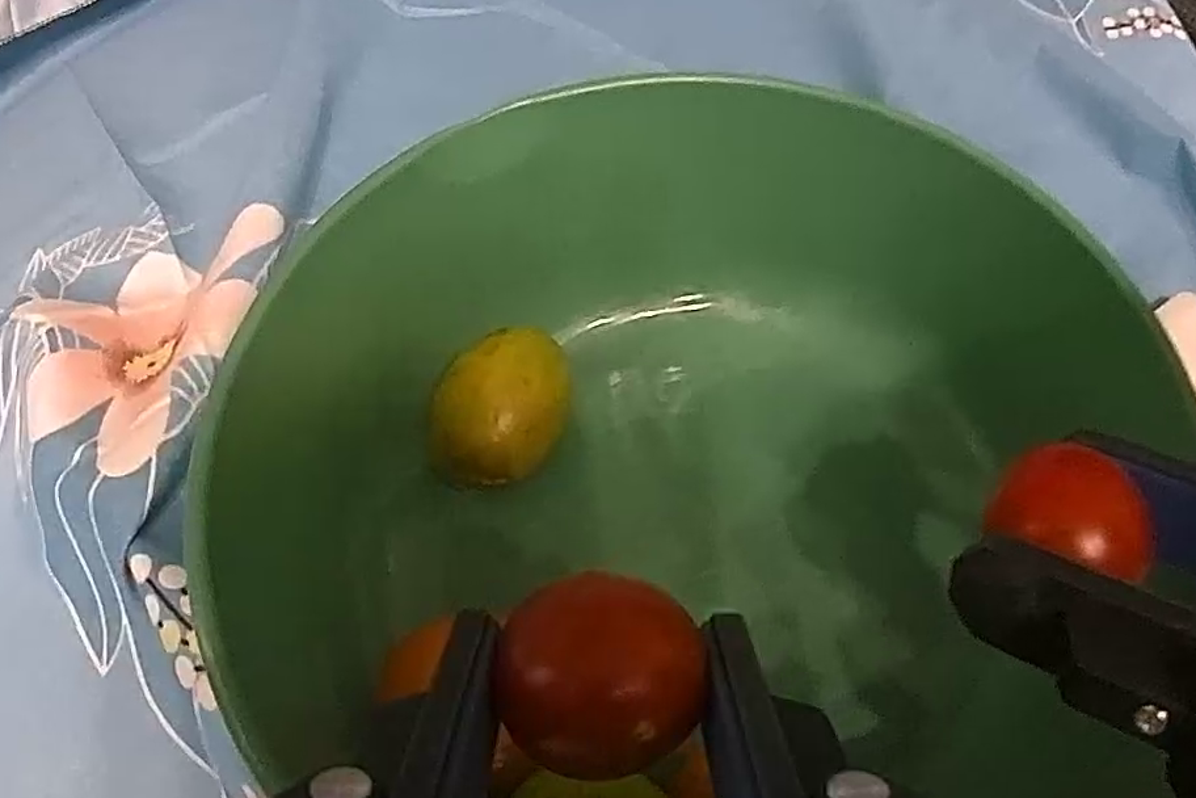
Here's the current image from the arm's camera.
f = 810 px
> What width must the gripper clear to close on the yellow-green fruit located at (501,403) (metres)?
0.035 metres.
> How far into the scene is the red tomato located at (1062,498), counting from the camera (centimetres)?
10.8 centimetres.
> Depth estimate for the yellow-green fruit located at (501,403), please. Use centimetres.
19.9 centimetres.
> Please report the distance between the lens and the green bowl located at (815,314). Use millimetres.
229 millimetres.
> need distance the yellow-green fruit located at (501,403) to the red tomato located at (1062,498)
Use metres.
0.133 metres.
